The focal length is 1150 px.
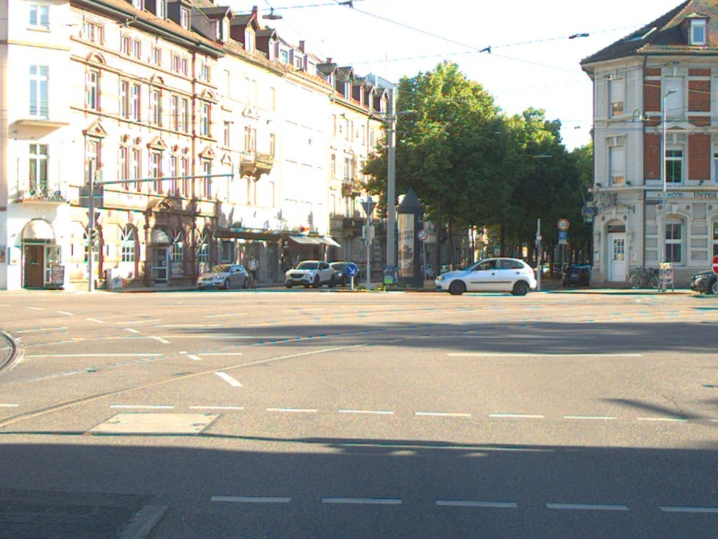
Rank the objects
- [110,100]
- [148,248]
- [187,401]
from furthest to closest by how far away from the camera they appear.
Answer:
1. [148,248]
2. [110,100]
3. [187,401]

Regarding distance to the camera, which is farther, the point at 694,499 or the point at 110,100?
the point at 110,100

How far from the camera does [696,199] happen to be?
57.2 metres

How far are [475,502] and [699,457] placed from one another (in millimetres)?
2458

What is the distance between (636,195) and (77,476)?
5250 cm

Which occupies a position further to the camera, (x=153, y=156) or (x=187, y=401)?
(x=153, y=156)

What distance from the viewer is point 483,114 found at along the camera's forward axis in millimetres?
69332

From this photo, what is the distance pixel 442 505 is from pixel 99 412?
174 inches

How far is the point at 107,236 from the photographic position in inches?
2495

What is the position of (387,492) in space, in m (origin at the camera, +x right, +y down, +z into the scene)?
(0.19, 1.38, 7.49)

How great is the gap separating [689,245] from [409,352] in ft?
143

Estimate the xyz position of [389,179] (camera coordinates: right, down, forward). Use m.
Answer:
(1.66, -4.56, 61.65)

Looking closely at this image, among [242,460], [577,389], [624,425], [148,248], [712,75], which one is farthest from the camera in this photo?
[148,248]

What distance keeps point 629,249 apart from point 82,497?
5308 centimetres

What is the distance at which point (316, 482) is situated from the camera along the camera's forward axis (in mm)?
7556

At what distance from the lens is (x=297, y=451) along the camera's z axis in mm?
8684

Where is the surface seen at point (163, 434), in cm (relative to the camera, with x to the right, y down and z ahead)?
(-154, 124, 916)

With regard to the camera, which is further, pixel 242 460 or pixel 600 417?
pixel 600 417

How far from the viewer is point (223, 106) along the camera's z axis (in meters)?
77.6

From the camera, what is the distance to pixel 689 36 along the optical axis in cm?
5745

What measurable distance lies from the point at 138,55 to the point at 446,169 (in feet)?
63.4

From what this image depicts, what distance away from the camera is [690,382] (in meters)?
13.4

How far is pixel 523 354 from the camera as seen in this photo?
659 inches
